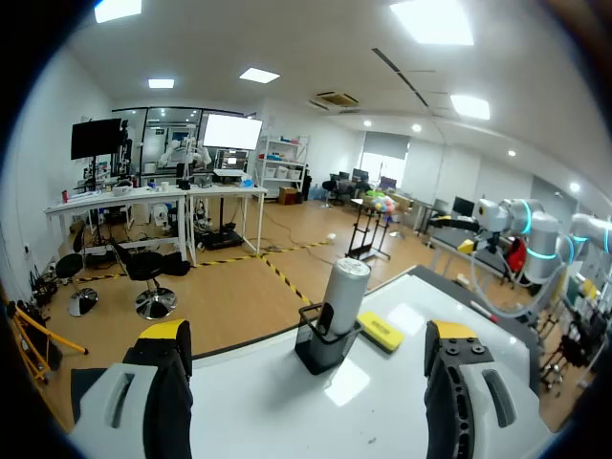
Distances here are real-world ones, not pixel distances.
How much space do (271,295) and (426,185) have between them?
443.2cm

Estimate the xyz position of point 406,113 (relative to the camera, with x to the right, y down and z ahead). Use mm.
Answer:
(1950, -2514, 3215)

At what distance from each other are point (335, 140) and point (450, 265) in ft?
14.13

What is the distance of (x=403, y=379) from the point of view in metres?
0.28

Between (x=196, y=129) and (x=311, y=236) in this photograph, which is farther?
(x=196, y=129)

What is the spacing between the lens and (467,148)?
10.747ft

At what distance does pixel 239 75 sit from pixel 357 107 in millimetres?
2594

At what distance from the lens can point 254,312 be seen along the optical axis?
4.613 feet

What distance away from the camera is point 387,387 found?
0.26 meters

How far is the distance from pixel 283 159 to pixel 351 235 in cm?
251.2

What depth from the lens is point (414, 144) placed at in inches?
168.40

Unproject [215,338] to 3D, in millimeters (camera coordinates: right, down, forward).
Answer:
(-615, 654, 1087)

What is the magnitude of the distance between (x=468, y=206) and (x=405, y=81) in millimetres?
2879

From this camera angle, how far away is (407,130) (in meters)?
4.00

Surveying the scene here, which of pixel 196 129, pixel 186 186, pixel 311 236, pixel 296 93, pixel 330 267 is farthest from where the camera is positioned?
pixel 196 129

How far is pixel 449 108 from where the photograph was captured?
2.24 metres

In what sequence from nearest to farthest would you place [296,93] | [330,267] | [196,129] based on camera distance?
[330,267] → [296,93] → [196,129]

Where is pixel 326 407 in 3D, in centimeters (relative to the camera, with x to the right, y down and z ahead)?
(2.3, 25.5, 22.1)

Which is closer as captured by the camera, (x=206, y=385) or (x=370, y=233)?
(x=206, y=385)

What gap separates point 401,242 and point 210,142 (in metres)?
3.57

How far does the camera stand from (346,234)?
3425 millimetres

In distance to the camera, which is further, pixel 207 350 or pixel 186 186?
pixel 186 186

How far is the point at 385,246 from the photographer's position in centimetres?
328.9
